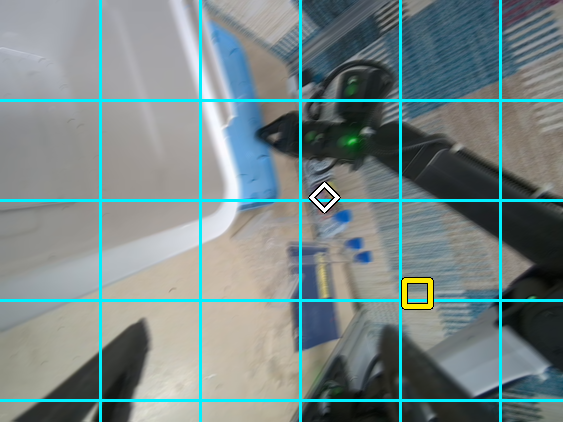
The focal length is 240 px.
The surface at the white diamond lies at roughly 627 millimetres from the camera.
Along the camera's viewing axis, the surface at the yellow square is 645 millimetres out.
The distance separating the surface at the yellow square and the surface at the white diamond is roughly 332 millimetres.
